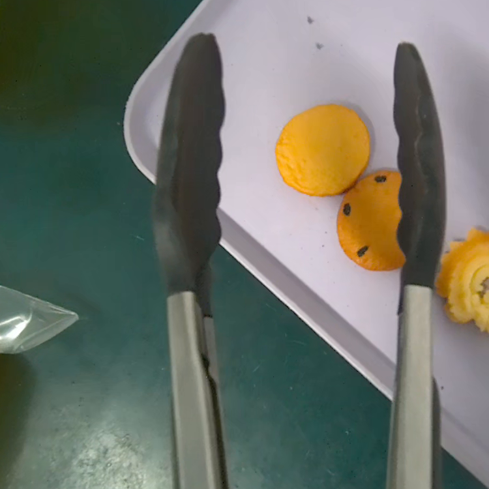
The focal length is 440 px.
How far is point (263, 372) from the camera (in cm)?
20.0
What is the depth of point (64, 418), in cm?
21.1
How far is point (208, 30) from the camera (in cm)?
23.4
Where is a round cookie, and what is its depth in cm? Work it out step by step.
Pixel: (325, 138)
Edges: (276, 150), (369, 150)
Span in the image = 369 - 276 = 93 px
Actual span ~ 4.3 cm
Depth = focal length * actual span / span in the image = 440 * 4.3 / 93 = 20.3 cm
